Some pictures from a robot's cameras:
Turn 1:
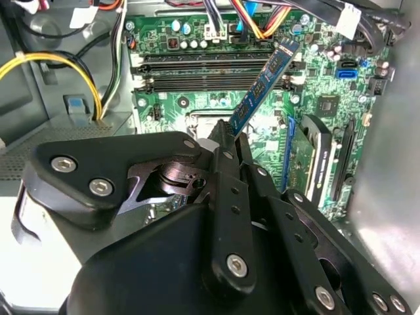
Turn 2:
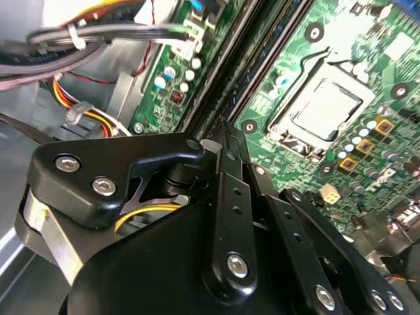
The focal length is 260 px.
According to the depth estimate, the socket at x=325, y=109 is 18 cm from the camera.
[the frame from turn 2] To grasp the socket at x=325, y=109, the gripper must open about 7 cm.
